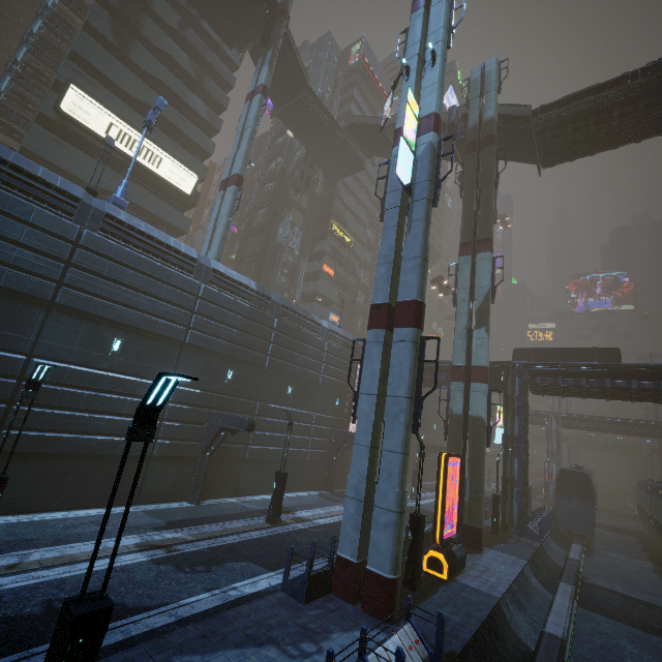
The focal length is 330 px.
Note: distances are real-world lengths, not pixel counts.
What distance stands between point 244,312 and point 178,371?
5.56 metres

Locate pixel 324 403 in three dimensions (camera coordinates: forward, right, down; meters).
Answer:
(27.97, -0.57, 6.16)

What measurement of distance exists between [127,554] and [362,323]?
50.5 m

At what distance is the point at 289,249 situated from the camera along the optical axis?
134 feet

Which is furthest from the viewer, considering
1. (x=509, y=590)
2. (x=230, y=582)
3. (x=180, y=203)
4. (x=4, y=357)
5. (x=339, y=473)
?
(x=180, y=203)

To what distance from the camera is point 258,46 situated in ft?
113

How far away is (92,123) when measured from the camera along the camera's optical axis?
986 inches

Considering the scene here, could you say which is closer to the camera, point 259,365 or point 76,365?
point 76,365

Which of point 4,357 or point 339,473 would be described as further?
point 339,473

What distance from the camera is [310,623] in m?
9.14

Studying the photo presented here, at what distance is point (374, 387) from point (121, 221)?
14924 millimetres

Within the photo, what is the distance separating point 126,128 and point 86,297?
1950 cm

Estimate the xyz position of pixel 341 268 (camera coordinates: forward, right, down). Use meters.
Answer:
(47.41, 1.56, -8.96)

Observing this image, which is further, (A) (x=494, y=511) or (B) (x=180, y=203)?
(B) (x=180, y=203)

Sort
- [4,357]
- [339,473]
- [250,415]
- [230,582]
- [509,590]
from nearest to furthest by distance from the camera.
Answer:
[230,582] → [4,357] → [509,590] → [250,415] → [339,473]

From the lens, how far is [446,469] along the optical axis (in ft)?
47.4

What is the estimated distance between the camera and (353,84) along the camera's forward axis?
52656 mm

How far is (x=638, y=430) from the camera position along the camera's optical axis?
42469 mm

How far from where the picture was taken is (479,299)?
21891mm

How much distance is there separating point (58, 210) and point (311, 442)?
69.2ft

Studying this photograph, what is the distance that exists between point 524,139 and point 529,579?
30.3m

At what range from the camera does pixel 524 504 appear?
24.1m

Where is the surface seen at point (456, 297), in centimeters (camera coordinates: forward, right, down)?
(2300, 873, -234)
